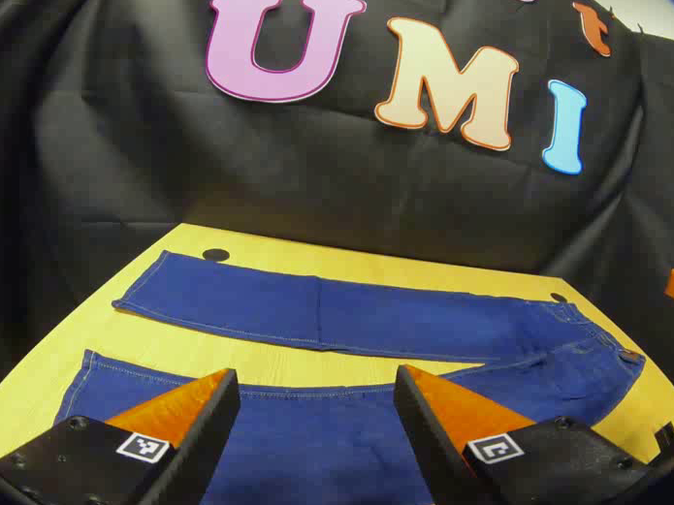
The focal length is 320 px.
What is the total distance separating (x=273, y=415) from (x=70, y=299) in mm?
590

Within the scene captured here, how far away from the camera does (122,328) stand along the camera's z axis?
12.03 inches

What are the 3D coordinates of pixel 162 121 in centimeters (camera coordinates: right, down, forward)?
(-33.0, -28.2, 47.4)

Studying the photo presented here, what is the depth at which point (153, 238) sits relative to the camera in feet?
1.900

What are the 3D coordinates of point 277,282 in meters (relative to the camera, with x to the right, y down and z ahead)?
(-0.087, 0.051, 0.450)

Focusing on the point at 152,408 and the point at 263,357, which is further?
the point at 263,357

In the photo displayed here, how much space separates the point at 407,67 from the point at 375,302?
1.493 feet

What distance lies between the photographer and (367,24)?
39.8 centimetres

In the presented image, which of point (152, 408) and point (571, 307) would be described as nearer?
point (152, 408)

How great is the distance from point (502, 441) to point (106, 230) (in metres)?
0.705

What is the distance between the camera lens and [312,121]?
500 mm

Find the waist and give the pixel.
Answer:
(599,350)

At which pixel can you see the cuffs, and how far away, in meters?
(133, 299), 0.347 meters

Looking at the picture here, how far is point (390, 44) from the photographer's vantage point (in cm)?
41.9

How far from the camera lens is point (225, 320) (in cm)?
35.2

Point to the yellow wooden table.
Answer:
(158,342)

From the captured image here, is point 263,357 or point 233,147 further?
point 233,147

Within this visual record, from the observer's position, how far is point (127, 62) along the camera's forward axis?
0.390 metres

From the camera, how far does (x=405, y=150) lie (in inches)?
21.00

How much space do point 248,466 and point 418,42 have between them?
69.8 cm
